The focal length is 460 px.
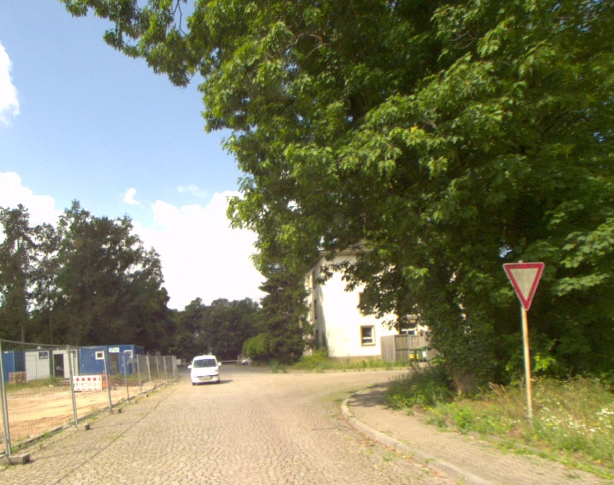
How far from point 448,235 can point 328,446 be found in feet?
19.9

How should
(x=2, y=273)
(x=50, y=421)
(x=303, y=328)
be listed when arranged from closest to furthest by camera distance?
(x=50, y=421) < (x=303, y=328) < (x=2, y=273)

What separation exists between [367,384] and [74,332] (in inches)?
1752

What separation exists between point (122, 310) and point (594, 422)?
63.6 m

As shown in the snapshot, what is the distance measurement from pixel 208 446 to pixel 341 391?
13320 mm

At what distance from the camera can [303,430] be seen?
382 inches

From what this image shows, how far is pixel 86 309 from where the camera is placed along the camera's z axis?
5418 cm

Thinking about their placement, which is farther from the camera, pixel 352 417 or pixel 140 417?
pixel 140 417

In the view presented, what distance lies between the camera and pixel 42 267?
56712 millimetres

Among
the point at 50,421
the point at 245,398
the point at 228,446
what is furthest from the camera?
the point at 245,398

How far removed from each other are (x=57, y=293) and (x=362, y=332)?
3823 cm

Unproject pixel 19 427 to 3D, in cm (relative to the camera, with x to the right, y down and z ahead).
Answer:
(-969, 603, 1321)

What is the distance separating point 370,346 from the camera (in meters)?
49.1

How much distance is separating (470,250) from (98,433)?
9.16m

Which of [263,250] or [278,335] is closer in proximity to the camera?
[263,250]

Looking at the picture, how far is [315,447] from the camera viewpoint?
781 cm

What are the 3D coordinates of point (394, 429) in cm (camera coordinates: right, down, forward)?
(182, 388, 952)

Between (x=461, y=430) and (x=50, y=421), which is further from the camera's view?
(x=50, y=421)

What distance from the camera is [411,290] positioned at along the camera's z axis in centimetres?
1091

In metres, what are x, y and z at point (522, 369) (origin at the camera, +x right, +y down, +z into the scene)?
(4.40, 2.71, 10.27)

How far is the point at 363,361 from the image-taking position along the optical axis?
131ft

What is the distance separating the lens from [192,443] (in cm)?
784

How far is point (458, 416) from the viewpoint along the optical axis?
9.95 m
